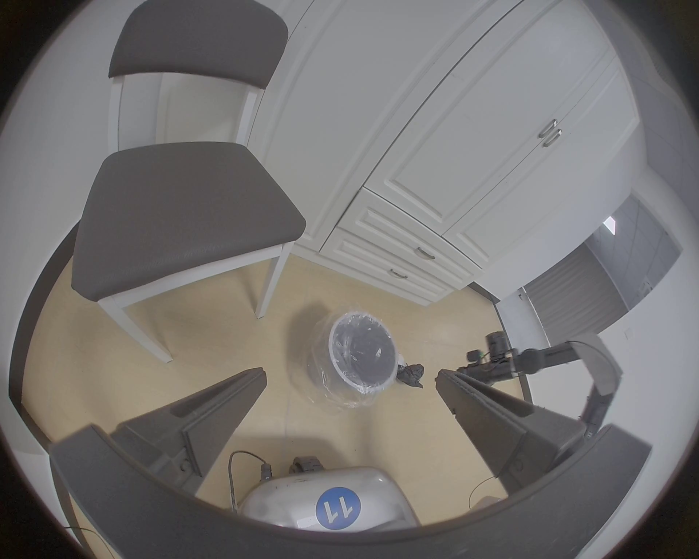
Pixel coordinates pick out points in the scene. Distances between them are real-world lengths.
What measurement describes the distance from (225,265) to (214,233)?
0.236ft

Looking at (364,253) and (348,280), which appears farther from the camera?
(348,280)

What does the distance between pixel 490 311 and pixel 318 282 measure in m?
2.165

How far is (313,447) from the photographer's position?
469 millimetres

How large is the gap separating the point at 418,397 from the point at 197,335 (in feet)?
3.092

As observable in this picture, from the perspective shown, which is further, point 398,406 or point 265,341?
point 398,406

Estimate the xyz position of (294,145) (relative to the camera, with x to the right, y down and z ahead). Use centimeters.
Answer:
(-16.7, -41.4, 48.7)

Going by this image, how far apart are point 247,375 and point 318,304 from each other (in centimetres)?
71.8

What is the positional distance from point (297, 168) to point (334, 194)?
15.3 centimetres

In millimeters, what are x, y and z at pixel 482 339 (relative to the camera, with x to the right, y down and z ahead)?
(1213, 536, 1447)

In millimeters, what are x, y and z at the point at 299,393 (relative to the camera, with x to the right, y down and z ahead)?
(-164, 373, 552)

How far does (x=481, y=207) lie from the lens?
0.618 metres

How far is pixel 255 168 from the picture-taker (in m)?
0.364

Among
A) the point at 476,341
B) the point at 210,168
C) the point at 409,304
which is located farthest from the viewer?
the point at 476,341

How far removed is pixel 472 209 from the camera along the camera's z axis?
0.632m

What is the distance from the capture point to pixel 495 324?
181.0 cm

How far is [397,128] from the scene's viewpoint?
17.43 inches

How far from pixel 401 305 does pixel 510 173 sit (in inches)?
33.28

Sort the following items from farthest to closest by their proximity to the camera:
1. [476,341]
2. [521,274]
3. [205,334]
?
[521,274] → [476,341] → [205,334]

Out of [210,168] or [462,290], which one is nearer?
[210,168]

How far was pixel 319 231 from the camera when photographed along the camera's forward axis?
75.0 centimetres

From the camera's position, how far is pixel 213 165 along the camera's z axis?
11.79 inches

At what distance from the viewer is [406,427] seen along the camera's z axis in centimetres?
65.8
